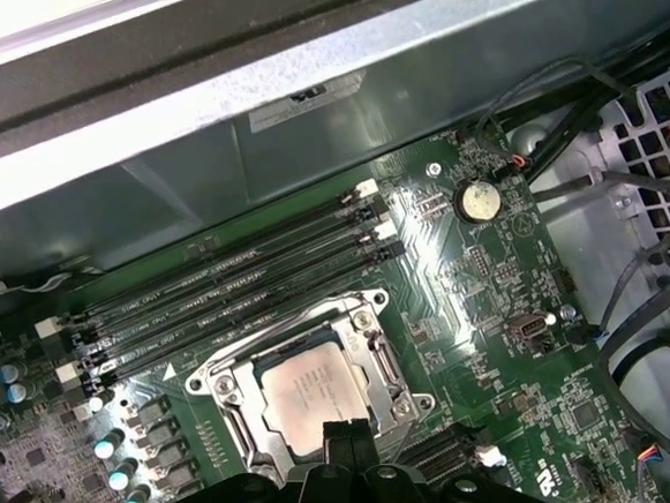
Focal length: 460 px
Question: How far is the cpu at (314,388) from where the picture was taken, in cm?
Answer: The camera is 20.6 centimetres from the cpu at (314,388).

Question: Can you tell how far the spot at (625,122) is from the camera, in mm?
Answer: Roughly 243 millimetres.

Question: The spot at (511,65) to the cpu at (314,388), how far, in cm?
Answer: 15.4 centimetres

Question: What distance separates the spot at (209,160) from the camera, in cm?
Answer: Estimated at 12.2 centimetres.

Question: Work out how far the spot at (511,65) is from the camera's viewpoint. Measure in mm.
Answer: Maybe 170 millimetres.

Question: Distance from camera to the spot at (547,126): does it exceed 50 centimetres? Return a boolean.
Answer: False

